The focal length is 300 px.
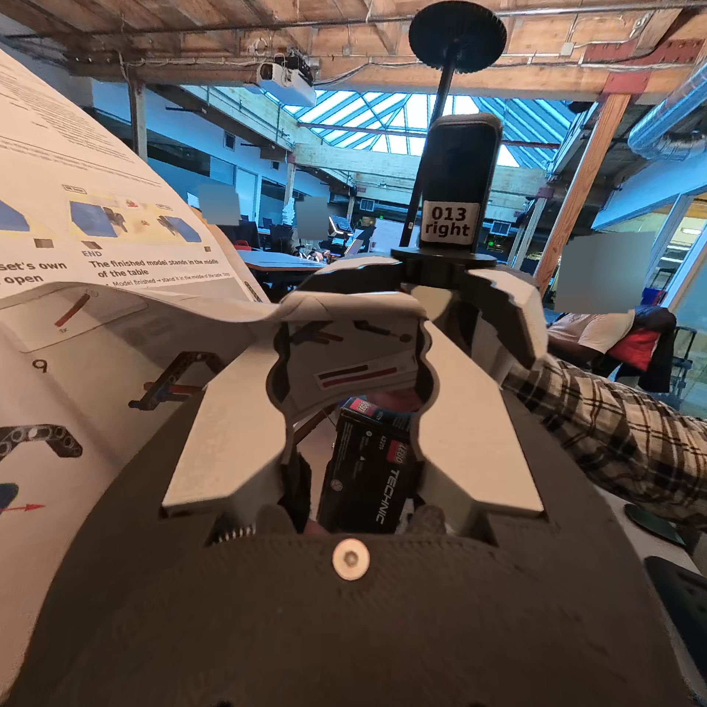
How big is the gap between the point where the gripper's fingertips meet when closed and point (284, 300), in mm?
43

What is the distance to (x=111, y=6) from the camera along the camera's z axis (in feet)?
12.756

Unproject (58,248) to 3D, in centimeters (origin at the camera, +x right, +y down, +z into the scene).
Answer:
(-16.1, -5.7, 16.2)

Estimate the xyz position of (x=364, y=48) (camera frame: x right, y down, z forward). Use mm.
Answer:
(133, -3735, 3627)

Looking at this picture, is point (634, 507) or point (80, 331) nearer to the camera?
point (80, 331)

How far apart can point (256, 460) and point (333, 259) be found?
3.351 m

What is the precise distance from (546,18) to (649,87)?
122.9 cm

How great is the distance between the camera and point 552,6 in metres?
2.811

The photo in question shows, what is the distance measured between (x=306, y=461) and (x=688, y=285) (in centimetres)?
457.6

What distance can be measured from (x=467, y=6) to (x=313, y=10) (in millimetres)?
3704

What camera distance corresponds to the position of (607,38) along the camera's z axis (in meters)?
2.902

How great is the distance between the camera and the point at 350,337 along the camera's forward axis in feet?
0.451

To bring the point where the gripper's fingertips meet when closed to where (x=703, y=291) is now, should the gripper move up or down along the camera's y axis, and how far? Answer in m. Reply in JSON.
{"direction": "up", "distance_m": 0.601}

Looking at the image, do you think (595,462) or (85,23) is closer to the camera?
(595,462)

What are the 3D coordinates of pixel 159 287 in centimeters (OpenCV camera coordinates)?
(-13.6, -4.6, 20.7)

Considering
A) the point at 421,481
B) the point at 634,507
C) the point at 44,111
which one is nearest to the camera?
the point at 421,481

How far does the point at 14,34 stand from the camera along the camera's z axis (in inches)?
180.00

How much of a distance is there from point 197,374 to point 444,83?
1.722 metres

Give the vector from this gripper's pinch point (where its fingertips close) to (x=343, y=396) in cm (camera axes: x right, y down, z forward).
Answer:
(-0.6, 4.0, 1.5)

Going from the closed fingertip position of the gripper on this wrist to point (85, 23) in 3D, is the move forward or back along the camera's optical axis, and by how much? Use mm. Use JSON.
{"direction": "forward", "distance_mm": 4113}

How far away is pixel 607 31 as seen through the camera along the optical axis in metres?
2.881

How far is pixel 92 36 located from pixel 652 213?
9054 mm

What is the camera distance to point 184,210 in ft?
0.923

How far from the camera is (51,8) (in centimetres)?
410.2

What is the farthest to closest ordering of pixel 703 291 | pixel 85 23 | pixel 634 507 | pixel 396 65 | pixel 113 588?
pixel 85 23
pixel 396 65
pixel 703 291
pixel 634 507
pixel 113 588

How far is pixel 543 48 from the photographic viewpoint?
10.168ft

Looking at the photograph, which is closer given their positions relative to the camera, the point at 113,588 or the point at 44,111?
the point at 113,588
